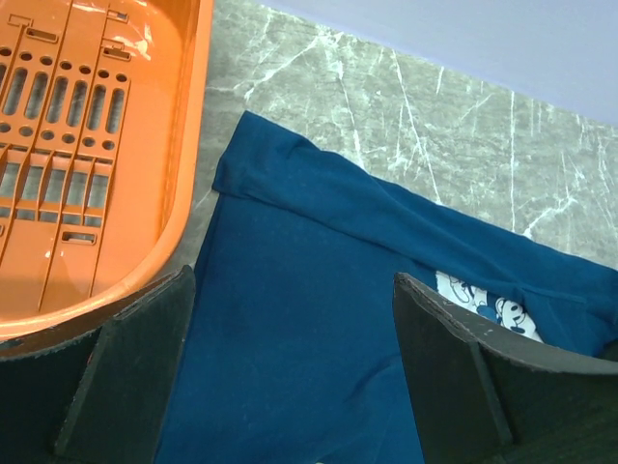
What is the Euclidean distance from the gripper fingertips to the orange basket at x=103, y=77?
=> ~34.0 cm
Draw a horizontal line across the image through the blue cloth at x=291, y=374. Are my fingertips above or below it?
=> above
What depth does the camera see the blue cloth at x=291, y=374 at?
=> ~34.3 cm
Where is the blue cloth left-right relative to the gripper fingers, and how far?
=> 1.0 cm to the left
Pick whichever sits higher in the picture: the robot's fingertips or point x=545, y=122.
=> point x=545, y=122
